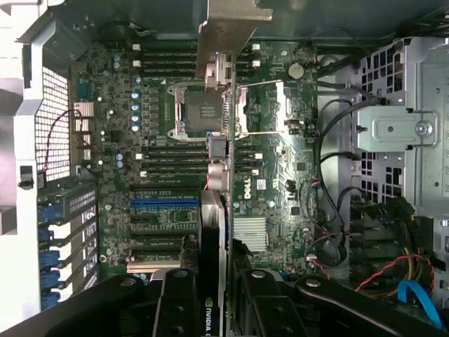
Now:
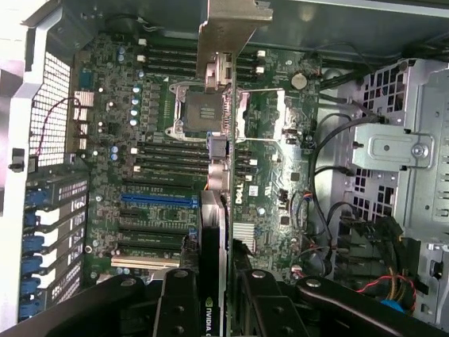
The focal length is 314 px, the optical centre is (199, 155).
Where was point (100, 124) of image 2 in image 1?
[102, 133]
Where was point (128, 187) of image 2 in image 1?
[137, 193]
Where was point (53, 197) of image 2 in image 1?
[64, 211]
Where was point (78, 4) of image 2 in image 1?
[70, 16]
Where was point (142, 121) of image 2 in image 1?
[144, 126]
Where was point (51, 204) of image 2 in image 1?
[63, 218]
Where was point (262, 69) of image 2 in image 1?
[258, 62]
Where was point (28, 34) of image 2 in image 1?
[24, 51]
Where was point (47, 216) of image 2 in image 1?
[60, 229]
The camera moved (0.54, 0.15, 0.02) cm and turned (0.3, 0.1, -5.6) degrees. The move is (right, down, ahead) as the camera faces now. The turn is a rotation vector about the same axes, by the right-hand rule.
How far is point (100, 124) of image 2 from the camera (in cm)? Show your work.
Same point in image 1: (102, 133)
Lens distortion: small
Corrected for the turn = (102, 133) rotated by (-0.3, -0.1, 5.6) degrees = (104, 125)
Disparity in x = 104 − 100 = 4 px, too small to triangulate
Depth ≈ 38.7 cm
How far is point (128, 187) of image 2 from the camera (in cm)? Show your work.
Same point in image 1: (137, 193)
Lens distortion: small
Corrected for the turn = (137, 193) rotated by (-0.3, -0.1, 5.6) degrees = (133, 188)
Disparity in x = 133 − 128 = 5 px, too small to triangulate
Depth ≈ 39.9 cm
